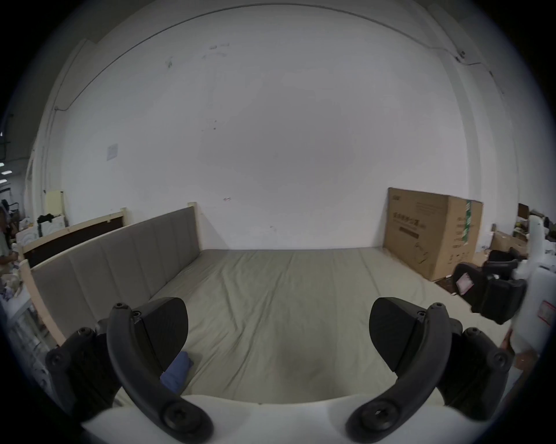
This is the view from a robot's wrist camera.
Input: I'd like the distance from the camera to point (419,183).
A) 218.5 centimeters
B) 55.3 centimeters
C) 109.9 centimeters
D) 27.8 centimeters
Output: C) 109.9 centimeters
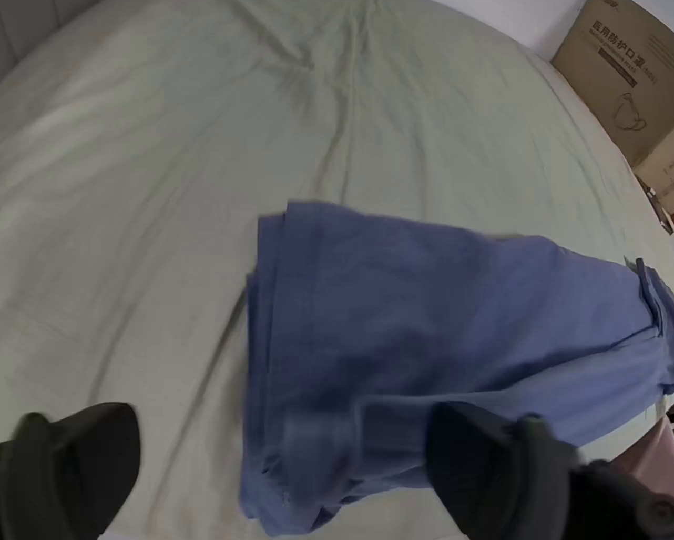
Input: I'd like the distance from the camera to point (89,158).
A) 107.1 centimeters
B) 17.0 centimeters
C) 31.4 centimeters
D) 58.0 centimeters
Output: B) 17.0 centimeters
